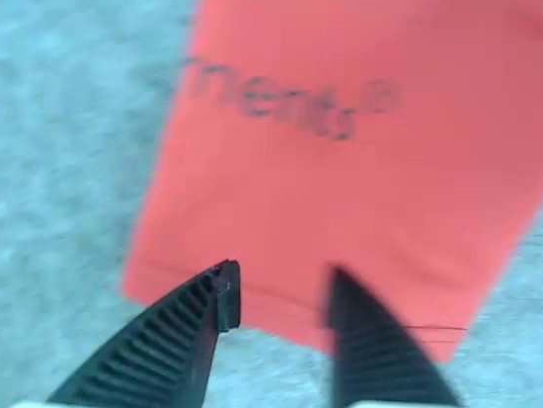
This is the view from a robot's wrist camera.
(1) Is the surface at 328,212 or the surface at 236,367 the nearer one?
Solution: surface at 328,212
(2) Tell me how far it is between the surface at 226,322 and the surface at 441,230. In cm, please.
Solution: 8.8
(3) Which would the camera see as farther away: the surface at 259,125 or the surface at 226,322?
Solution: surface at 259,125
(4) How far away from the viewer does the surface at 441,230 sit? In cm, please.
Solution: 16.3
